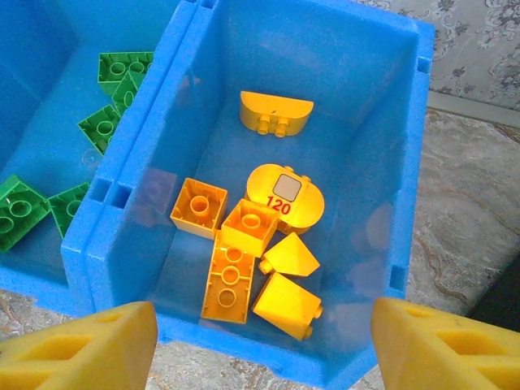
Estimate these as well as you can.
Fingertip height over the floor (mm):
166
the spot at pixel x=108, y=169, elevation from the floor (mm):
114
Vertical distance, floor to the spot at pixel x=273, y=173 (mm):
37
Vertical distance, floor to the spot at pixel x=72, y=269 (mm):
101
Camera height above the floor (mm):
265
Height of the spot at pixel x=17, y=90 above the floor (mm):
42
